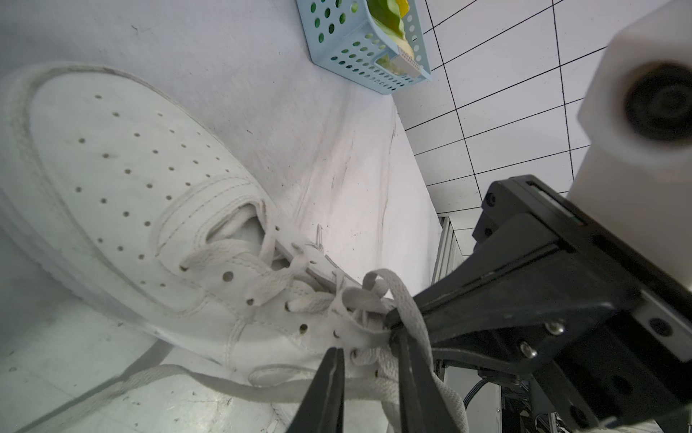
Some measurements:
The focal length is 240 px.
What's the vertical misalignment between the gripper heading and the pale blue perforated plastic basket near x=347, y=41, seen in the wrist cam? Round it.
12 centimeters up
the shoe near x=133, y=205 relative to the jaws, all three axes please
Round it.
8 centimeters left, then 5 centimeters up, then 2 centimeters forward
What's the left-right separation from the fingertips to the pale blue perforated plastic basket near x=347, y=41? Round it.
1 centimeter left
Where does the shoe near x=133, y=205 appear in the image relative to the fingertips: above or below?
Above
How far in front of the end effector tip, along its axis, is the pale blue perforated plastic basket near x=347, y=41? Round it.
About 22 centimeters
